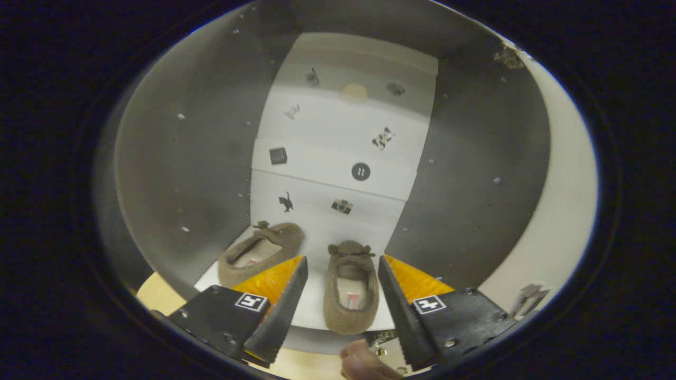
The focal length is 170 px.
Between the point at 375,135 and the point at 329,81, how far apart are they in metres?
0.167

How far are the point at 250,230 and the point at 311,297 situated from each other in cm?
23.1

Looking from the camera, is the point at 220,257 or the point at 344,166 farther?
the point at 344,166

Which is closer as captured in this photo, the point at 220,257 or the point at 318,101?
the point at 220,257

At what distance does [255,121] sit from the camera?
0.274m

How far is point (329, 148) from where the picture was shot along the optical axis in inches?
12.65

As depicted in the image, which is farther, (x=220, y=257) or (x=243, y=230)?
(x=243, y=230)

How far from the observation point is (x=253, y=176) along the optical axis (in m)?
0.334

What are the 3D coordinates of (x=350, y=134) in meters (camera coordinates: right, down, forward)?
(0.015, -0.139, 0.315)

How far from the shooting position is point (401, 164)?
1.092 feet

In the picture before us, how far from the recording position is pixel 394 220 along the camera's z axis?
368 mm

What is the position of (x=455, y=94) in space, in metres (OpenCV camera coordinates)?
(0.198, -0.208, 0.203)

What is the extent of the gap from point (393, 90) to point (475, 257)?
1.194ft

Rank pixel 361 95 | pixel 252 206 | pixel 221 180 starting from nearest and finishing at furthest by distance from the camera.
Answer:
pixel 221 180
pixel 361 95
pixel 252 206

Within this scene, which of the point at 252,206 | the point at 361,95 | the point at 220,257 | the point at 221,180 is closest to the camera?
the point at 220,257

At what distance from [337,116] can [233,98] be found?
0.199m

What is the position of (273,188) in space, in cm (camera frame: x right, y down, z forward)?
(-14.7, -2.1, 34.4)

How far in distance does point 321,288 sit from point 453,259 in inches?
8.39

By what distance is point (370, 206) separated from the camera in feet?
1.172

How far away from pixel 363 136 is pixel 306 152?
11.7cm

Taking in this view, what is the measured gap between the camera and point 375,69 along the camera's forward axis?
0.879 ft

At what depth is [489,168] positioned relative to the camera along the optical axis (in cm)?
13.8

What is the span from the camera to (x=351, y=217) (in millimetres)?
365
